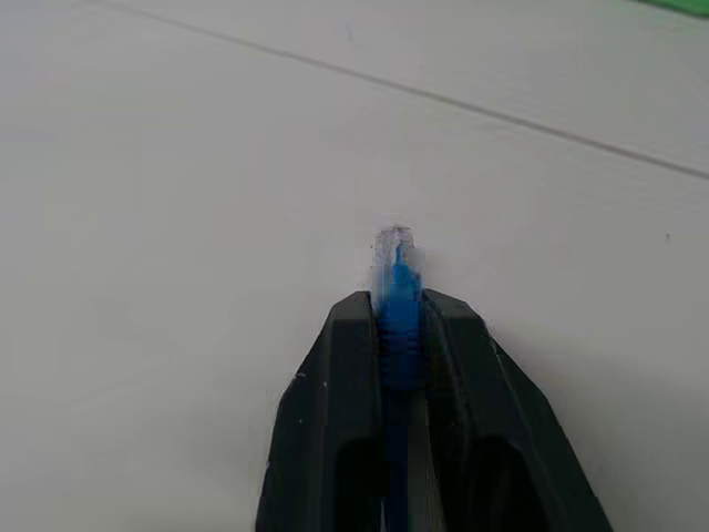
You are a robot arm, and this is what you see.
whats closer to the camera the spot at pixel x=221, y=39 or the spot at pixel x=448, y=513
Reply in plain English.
I'd say the spot at pixel x=448, y=513.
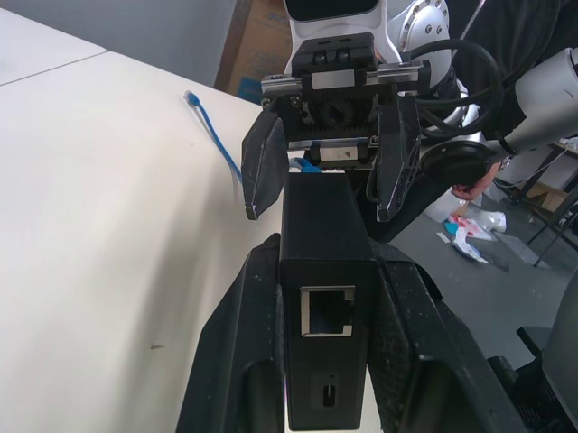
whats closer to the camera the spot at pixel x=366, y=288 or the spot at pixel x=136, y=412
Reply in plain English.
I'd say the spot at pixel x=366, y=288.
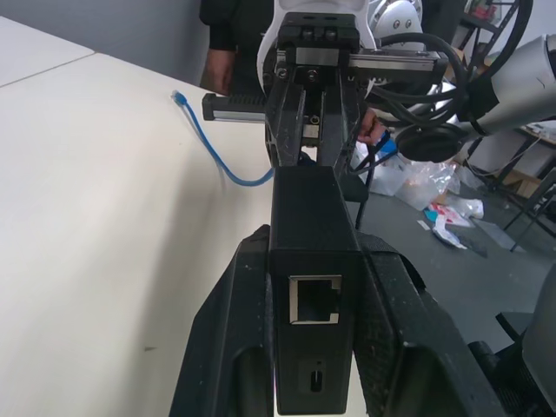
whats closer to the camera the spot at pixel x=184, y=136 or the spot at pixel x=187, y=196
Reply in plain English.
I'd say the spot at pixel x=187, y=196.
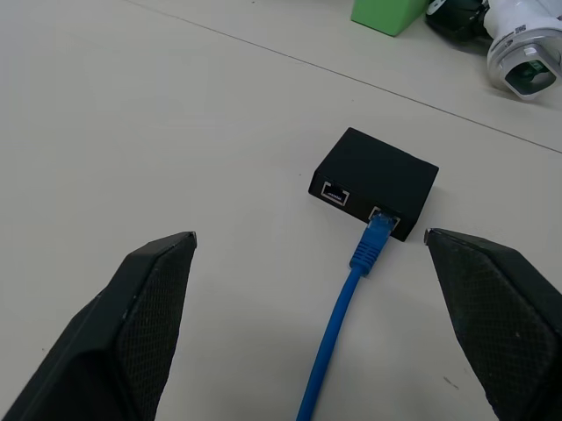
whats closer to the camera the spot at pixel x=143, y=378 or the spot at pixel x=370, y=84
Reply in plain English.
I'd say the spot at pixel x=143, y=378.
